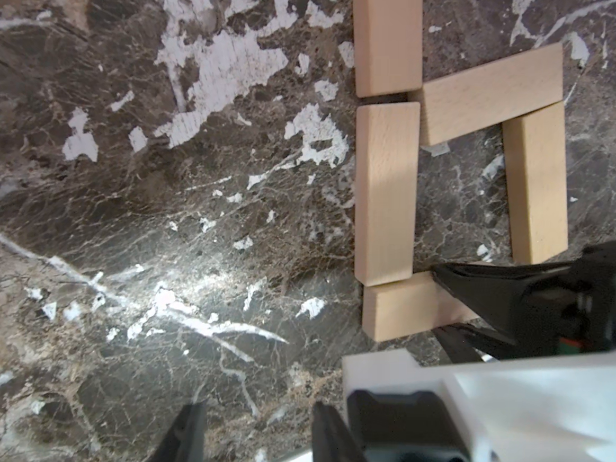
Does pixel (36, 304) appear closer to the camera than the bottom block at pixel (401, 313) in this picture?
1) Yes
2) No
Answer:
1) Yes
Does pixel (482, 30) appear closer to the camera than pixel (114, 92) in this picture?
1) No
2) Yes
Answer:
1) No
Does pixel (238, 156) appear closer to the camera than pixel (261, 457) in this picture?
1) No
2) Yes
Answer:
2) Yes
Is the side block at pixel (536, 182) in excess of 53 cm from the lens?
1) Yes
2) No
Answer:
2) No
